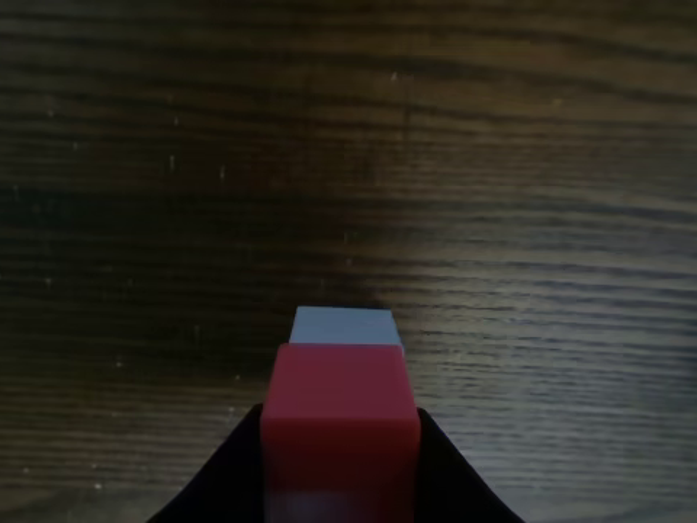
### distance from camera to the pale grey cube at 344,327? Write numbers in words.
Eleven centimetres.

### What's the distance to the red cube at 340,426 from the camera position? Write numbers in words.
Seven centimetres.

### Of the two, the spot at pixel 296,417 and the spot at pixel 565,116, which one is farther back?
The spot at pixel 565,116.

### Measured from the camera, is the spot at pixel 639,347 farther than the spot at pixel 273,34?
Yes.

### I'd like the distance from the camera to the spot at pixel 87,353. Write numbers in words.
Thirteen centimetres.

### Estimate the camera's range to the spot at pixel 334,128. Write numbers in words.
Twelve centimetres.

